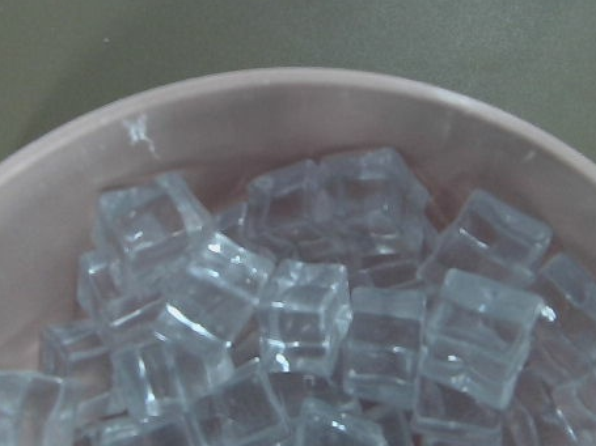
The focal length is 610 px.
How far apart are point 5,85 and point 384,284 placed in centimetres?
15.2

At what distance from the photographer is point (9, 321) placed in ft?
0.500

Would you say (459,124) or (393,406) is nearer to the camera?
(459,124)

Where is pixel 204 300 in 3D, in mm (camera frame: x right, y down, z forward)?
(-24, 20, 159)

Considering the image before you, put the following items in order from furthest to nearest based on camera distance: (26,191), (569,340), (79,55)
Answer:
(79,55) > (569,340) > (26,191)

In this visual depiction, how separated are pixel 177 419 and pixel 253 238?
0.052 metres

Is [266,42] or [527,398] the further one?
[266,42]

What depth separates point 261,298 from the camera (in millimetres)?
161

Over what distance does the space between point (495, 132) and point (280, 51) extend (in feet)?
0.378

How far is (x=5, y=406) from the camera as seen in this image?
153mm

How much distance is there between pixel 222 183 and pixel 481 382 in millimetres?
81

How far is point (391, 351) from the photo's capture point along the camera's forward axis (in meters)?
0.161

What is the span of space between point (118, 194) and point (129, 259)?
0.019 meters

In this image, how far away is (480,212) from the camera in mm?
152

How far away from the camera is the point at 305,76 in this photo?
0.401 ft

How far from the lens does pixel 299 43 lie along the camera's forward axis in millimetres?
224

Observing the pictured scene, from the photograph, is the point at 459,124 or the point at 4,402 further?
the point at 4,402

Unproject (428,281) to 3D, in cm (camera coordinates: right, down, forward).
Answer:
(3.4, 1.5, 15.9)

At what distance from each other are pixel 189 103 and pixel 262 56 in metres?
0.108

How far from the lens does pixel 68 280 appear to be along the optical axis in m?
0.159

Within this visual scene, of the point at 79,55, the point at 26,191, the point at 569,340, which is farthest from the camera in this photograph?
the point at 79,55

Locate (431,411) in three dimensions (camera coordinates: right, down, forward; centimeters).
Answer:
(3.5, 4.9, 16.2)

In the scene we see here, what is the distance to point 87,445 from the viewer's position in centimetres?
16.1
